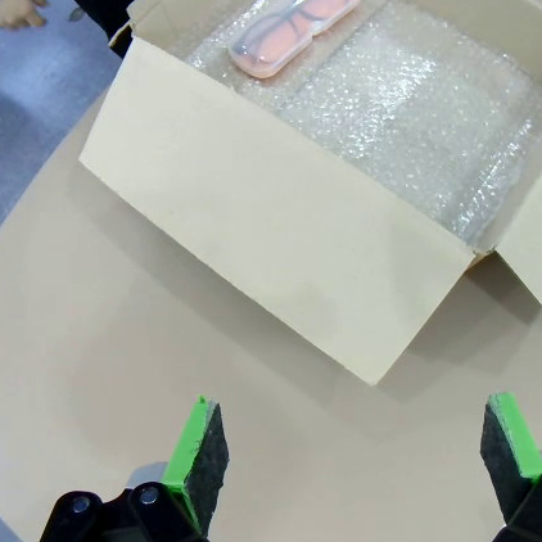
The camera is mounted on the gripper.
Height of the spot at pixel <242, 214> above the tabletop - 6.9cm
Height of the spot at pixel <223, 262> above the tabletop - 5.0cm
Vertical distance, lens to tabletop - 40.7cm
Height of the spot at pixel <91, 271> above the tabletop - 0.0cm
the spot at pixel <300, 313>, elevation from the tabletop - 5.2cm
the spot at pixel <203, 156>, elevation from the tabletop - 7.8cm
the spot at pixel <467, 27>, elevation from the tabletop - 1.9cm
